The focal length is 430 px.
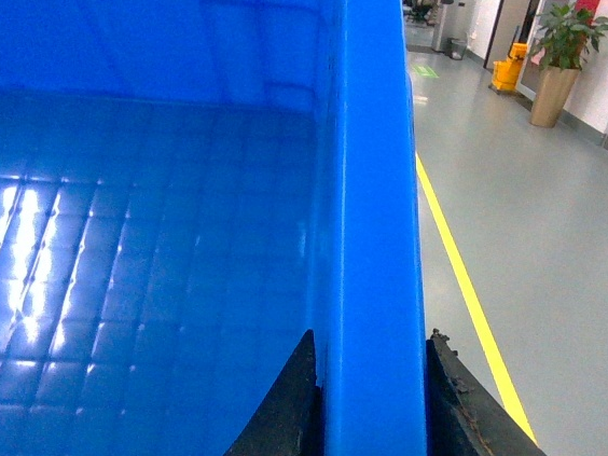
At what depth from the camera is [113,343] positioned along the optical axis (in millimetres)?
224

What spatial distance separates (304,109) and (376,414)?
243mm

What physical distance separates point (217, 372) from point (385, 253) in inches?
6.44

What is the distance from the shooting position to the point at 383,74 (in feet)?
0.330

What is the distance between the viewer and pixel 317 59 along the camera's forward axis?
0.826 ft

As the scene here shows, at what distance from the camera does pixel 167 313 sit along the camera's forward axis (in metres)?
0.230

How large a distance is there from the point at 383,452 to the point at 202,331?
0.570ft

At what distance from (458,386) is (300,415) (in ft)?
0.089

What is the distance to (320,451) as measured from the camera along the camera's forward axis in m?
0.073

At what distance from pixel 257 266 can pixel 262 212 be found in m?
0.034

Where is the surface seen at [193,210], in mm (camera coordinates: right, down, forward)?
(-64, -10, 257)

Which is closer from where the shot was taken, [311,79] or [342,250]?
[342,250]

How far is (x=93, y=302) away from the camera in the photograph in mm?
233

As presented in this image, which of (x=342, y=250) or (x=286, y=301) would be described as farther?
(x=286, y=301)

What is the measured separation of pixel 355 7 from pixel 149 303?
182 mm

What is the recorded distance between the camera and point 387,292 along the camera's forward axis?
0.251ft

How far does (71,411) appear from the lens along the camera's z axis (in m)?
0.209

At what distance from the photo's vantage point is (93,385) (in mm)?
214

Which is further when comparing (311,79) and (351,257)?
(311,79)

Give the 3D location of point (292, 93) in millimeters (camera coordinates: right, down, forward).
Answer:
(-7, -84, 273)

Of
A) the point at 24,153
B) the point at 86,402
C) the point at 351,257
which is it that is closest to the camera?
the point at 351,257

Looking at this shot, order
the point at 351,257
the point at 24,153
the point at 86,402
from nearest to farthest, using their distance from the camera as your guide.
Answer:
the point at 351,257 → the point at 86,402 → the point at 24,153

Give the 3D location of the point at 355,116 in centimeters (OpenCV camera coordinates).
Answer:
(1.1, -2.4, 9.4)
